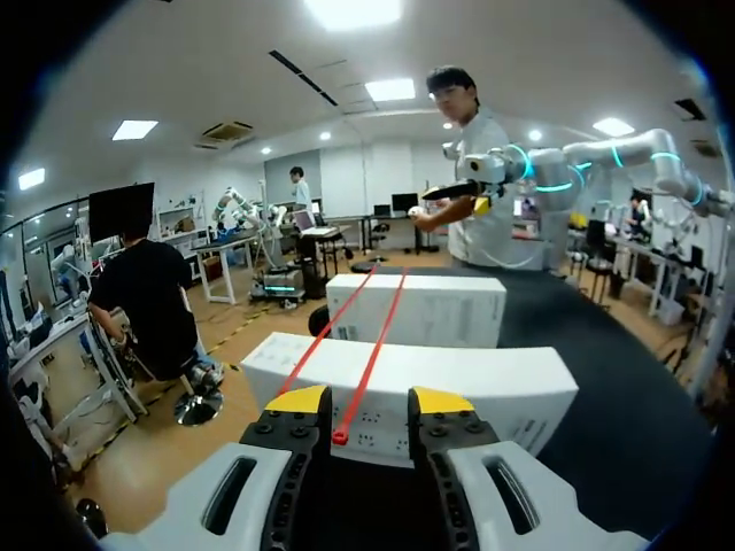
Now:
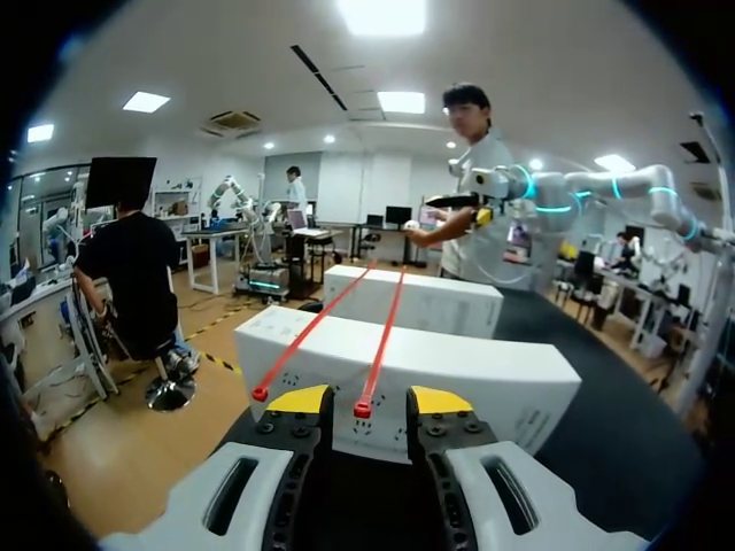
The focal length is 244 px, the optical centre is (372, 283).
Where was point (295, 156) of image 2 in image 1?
[294, 157]
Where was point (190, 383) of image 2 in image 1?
[216, 395]
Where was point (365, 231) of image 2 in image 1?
[374, 222]
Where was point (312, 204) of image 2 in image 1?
[318, 202]
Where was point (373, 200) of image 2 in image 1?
[378, 190]
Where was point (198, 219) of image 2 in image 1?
[205, 233]
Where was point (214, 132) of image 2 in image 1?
[208, 146]
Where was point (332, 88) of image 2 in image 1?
[318, 86]
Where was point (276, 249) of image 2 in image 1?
[287, 251]
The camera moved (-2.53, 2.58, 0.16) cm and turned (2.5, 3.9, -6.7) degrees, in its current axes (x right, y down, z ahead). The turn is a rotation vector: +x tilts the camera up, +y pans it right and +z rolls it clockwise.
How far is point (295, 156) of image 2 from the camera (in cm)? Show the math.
Same point in image 1: (294, 157)
Lens distortion: too large to triangulate
Estimated depth ≈ 504.0 cm
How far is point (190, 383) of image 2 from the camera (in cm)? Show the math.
Same point in image 1: (216, 395)
Lens distortion: too large to triangulate
Estimated depth ≈ 107.9 cm
